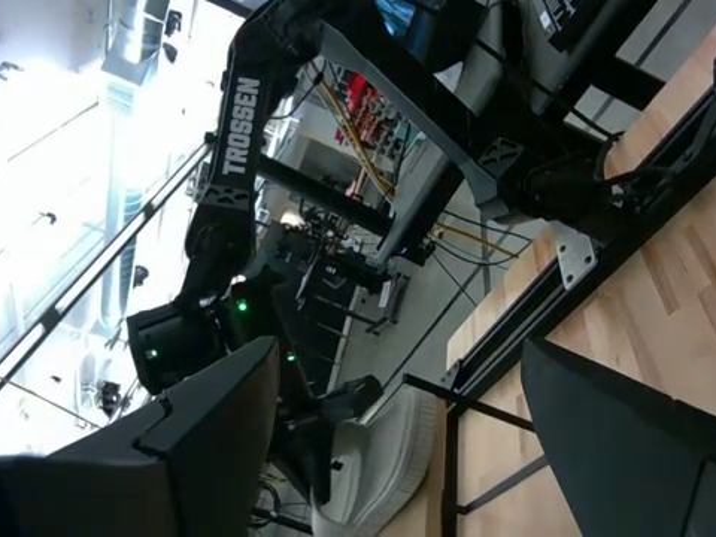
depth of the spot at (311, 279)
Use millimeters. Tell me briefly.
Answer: Measured from the camera, the spot at (311, 279) is 4961 mm away.
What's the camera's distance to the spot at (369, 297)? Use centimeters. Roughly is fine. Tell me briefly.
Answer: The depth of the spot at (369, 297) is 527 cm.
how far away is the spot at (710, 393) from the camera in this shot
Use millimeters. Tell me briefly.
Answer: The spot at (710, 393) appears at a camera distance of 344 mm.
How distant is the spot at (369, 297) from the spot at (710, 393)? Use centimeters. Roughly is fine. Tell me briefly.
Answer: The distance of the spot at (710, 393) from the spot at (369, 297) is about 494 cm.
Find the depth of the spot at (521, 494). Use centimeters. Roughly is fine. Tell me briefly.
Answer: The depth of the spot at (521, 494) is 50 cm.
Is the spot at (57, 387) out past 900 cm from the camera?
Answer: no
